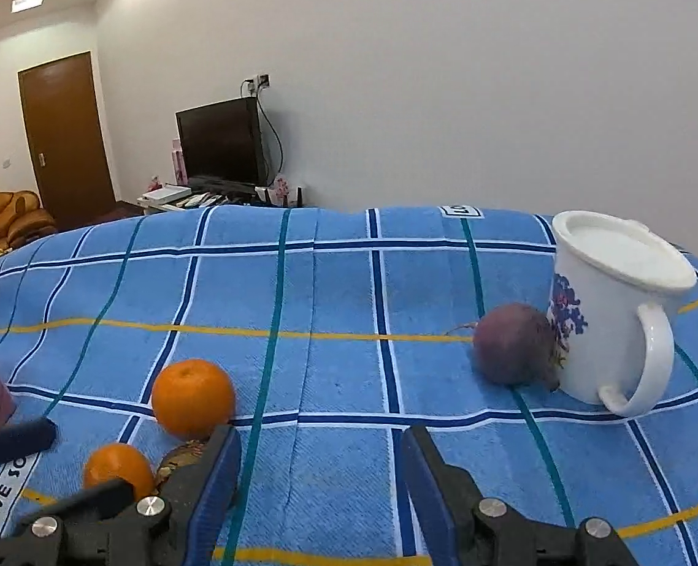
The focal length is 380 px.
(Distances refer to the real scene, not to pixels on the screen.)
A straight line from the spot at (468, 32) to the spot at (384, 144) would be 53.7 cm long.
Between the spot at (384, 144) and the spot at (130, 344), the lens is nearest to the spot at (130, 344).
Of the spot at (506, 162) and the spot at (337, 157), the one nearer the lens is the spot at (506, 162).
